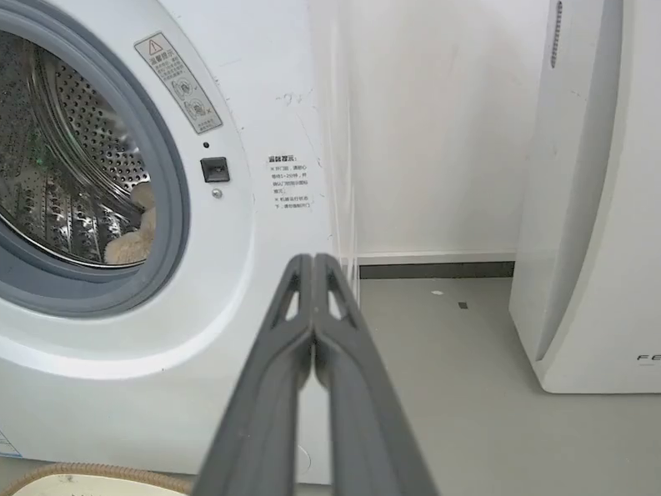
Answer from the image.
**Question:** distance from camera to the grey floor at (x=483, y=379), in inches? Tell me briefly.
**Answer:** Roughly 28.7 in.

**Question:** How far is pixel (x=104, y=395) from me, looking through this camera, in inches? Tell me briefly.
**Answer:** Maybe 19.6 in.

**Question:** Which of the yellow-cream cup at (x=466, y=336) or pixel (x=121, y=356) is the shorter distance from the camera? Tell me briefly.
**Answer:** This photo doesn't show any yellow-cream cup.

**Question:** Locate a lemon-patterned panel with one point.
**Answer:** I can't find the lemon-patterned panel in this picture.

